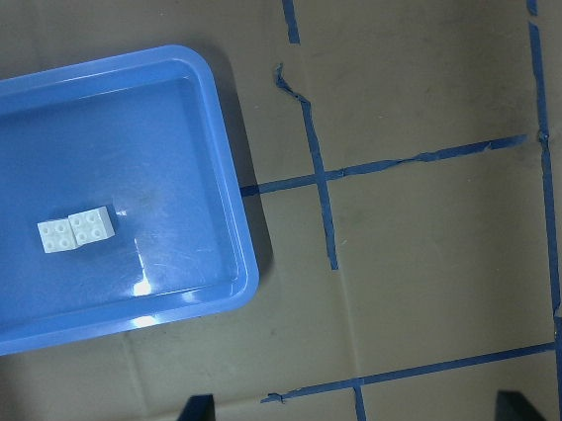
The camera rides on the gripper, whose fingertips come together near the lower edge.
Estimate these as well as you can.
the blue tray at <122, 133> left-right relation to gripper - left
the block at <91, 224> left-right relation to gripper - left
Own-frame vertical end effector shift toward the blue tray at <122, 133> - up
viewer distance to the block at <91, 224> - 468 mm
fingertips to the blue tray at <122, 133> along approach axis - 323 mm
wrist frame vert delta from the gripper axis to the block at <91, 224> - 36 mm up
